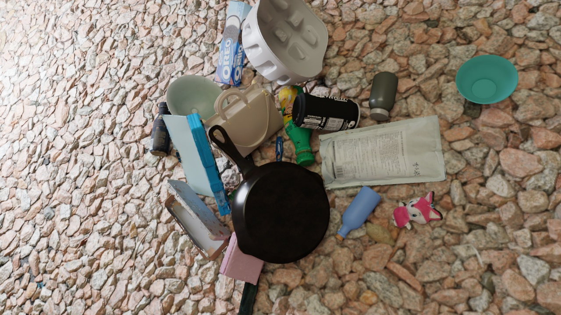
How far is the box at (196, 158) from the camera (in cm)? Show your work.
Edges: (181, 115), (220, 215)
Actual span ≈ 26.2 cm
Span in the image = √((220 − 181)² + (215 − 115)²) = 107 px
Focal length ≈ 400 px
Depth = focal length × actual span / span in the image = 400 × 26.2 / 107 = 97.9 cm
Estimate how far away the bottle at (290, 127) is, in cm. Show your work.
Edges: (288, 85), (305, 166)
Actual span ≈ 20.7 cm
Span in the image = √((305 − 288)² + (166 − 85)²) = 83 px
Depth = focal length × actual span / span in the image = 400 × 20.7 / 83 = 99.8 cm
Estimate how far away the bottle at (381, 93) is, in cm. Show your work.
Edges: (387, 71), (377, 121)
Actual span ≈ 12.1 cm
Span in the image = √((387 − 377)² + (121 − 71)²) = 51 px
Depth = focal length × actual span / span in the image = 400 × 12.1 / 51 = 94.9 cm
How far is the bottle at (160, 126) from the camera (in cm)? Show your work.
Edges: (164, 101), (159, 156)
Actual span ≈ 15.9 cm
Span in the image = √((164 − 159)² + (156 − 101)²) = 55 px
Depth = focal length × actual span / span in the image = 400 × 15.9 / 55 = 115.6 cm
